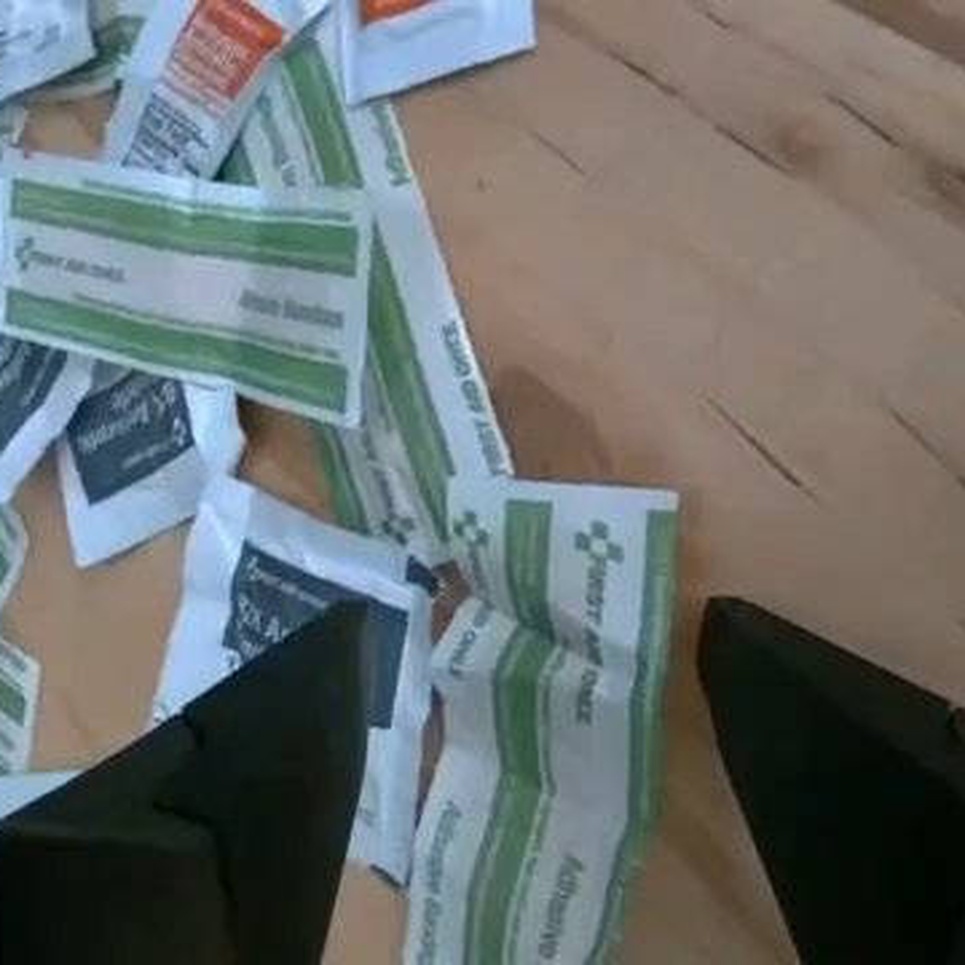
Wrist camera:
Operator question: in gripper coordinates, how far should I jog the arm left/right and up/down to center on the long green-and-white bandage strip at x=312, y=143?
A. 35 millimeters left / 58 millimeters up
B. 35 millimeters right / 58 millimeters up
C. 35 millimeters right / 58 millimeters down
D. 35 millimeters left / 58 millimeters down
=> A
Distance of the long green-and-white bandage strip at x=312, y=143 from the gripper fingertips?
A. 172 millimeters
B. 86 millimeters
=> B
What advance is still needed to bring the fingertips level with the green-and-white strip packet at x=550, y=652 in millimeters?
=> 9 millimeters
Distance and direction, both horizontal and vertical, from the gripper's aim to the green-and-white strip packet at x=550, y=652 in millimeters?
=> 1 millimeter to the right; 9 millimeters down
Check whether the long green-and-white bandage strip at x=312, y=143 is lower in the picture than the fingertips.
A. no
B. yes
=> A
